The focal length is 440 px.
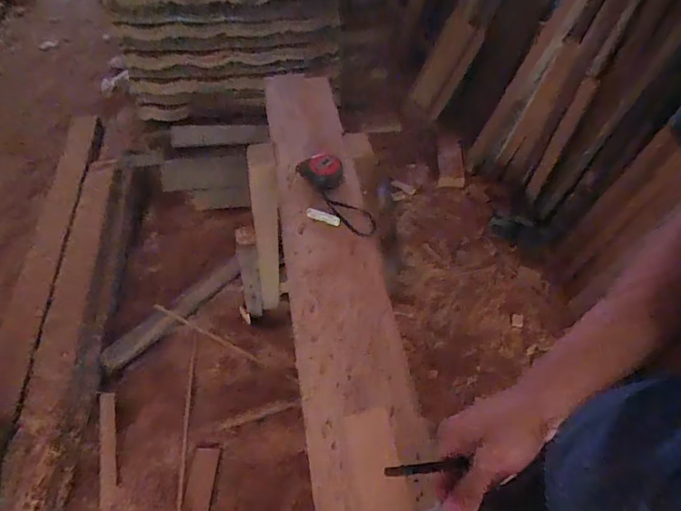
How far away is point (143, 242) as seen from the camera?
175.2cm

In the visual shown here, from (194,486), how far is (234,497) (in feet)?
0.328

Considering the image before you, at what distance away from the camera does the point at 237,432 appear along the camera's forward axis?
1.191 meters

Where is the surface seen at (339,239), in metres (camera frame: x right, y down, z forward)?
(-0.001, -0.026, 0.706)

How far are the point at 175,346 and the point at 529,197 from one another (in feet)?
4.926

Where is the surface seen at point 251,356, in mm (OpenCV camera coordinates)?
(-271, 308, 1367)

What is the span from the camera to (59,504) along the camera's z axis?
3.463ft

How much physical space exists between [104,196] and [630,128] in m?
1.822

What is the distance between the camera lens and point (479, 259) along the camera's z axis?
1615 mm

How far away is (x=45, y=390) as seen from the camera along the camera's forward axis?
1.147 meters

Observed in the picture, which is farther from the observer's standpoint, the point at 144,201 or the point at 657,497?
the point at 144,201

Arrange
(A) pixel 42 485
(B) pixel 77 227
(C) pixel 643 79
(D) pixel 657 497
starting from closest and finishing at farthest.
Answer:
(D) pixel 657 497
(A) pixel 42 485
(C) pixel 643 79
(B) pixel 77 227

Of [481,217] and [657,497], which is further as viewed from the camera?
[481,217]

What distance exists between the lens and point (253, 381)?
132.5 centimetres

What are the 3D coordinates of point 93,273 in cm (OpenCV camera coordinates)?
(-95.4, 7.0, 172.8)

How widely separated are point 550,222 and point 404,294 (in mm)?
594

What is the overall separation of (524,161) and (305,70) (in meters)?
1.059

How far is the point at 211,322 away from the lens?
140.0 centimetres

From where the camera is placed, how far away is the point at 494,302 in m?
1.501

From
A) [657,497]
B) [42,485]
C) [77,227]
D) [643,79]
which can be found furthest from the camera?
[77,227]

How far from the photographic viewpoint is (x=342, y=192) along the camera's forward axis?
2.518 ft

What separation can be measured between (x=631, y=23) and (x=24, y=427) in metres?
1.957

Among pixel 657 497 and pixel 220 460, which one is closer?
pixel 657 497
